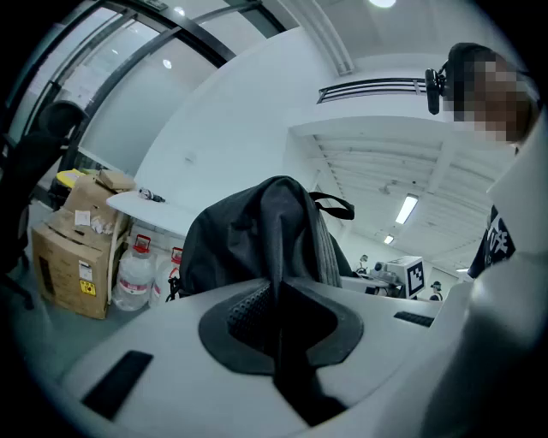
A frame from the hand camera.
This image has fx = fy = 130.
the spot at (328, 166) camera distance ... 258.0 centimetres
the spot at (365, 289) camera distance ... 17.8 centimetres
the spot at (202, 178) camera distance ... 121.0 centimetres
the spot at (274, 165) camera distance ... 177.7 centimetres
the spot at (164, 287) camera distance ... 69.2 centimetres
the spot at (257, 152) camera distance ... 152.8 centimetres
